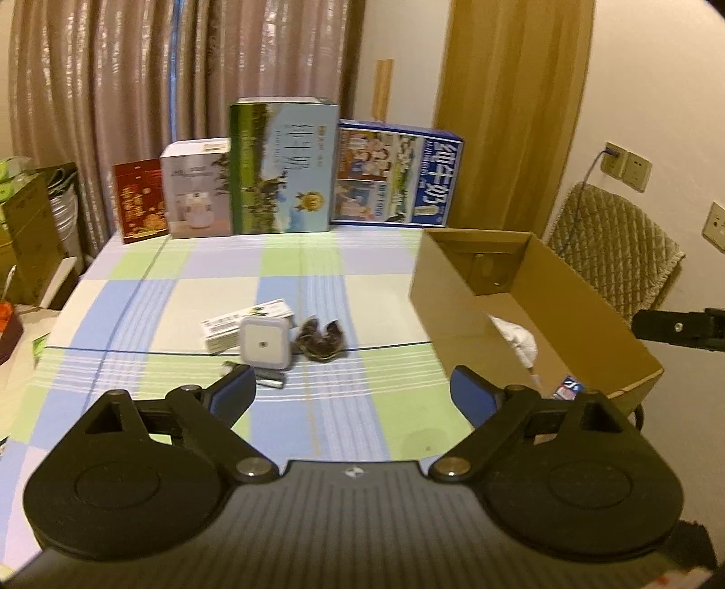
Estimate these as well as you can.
Operator: Compare the depth of the surface at (509, 177) and the table located at (136, 317); which is closer to the camera?
Options: the table located at (136, 317) | the surface at (509, 177)
Robot: the table located at (136, 317)
Operator: Compare the depth of the surface at (319, 149) and the surface at (226, 364); which is closer to the camera?
Options: the surface at (226, 364) | the surface at (319, 149)
Robot: the surface at (226, 364)
Operator: Compare the depth of the surface at (491, 210) and the surface at (203, 234); which is closer to the camera?
Options: the surface at (491, 210) | the surface at (203, 234)
Robot: the surface at (203, 234)
Operator: What depth would a depth sensor at the camera report for the surface at (606, 209)?
Options: 1.360 meters | 2.589 meters | 0.714 meters
Robot: 0.714 meters
